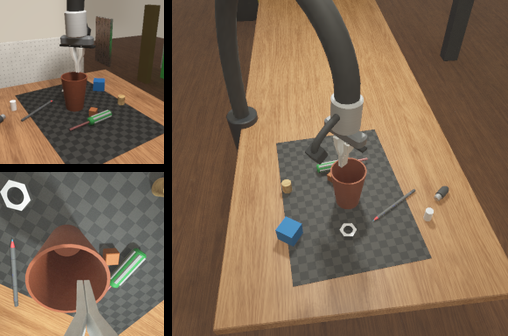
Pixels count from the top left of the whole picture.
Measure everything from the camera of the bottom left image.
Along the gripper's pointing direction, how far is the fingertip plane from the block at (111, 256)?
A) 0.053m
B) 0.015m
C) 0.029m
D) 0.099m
D)
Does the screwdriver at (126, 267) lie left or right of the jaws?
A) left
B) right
B)
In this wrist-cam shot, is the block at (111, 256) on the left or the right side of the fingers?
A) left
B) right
B)
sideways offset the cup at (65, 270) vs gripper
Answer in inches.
0.6in left
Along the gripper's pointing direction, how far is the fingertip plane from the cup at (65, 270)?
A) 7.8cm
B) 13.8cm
A)
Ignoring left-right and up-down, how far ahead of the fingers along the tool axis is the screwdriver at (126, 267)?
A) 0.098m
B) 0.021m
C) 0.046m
A)
